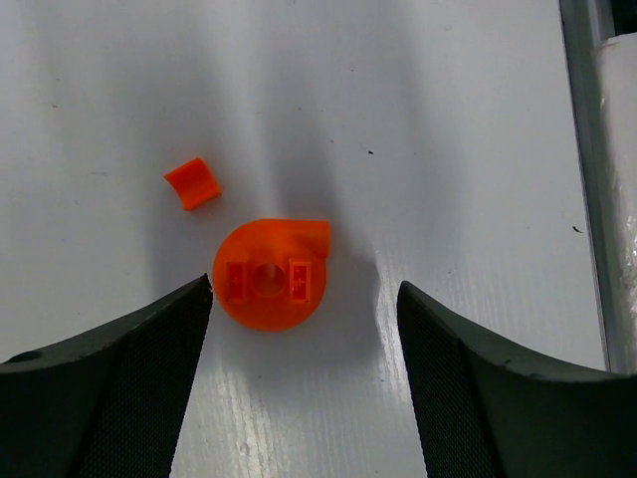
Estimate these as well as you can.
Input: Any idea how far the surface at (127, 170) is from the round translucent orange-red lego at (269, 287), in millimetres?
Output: 75 mm
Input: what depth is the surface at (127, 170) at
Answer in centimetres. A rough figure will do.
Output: 16 cm
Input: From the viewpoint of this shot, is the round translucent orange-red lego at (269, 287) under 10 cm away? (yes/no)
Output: No
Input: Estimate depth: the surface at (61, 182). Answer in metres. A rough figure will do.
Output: 0.16 m
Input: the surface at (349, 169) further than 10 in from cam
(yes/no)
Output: No
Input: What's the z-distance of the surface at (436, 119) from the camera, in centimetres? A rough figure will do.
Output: 17 cm
